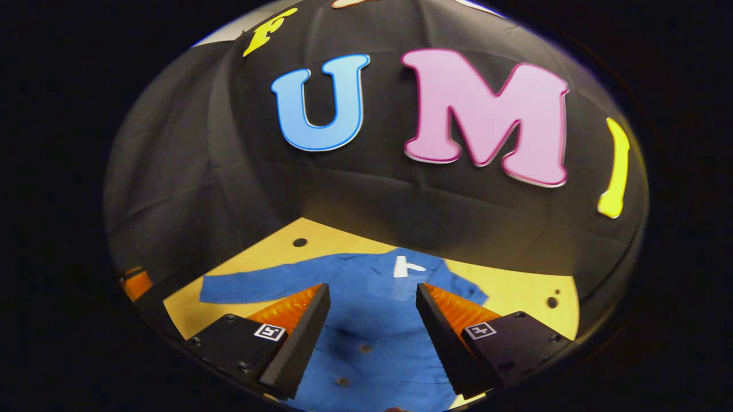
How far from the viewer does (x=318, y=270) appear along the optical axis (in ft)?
1.452

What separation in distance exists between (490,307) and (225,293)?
683 millimetres

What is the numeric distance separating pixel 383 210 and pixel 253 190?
23.85 inches

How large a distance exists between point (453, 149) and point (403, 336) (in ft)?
1.440

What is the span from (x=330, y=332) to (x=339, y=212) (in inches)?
16.48

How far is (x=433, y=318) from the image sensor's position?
0.307 ft

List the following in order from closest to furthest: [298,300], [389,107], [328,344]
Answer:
[298,300] → [328,344] → [389,107]

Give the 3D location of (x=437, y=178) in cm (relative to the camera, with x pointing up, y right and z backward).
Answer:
(8.3, 15.9, -38.8)

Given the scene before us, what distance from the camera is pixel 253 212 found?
73.1 centimetres

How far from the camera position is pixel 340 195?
1.825ft

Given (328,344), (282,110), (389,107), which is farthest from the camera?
(282,110)

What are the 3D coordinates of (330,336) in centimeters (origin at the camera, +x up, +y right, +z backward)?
(-28.0, -7.2, -27.2)

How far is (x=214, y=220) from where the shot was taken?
0.560 metres

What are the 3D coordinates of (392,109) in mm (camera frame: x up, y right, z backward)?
(253, 55, -345)

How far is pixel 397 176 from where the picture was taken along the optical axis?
43.6 centimetres

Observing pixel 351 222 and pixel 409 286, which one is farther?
pixel 351 222

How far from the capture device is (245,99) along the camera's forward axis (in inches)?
18.78

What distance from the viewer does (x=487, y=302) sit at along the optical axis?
0.325 metres

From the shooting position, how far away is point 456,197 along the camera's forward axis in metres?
0.390

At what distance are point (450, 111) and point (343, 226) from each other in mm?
514

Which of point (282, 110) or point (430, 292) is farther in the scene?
point (282, 110)

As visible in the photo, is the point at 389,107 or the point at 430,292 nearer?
the point at 430,292

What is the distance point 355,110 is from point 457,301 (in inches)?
17.83
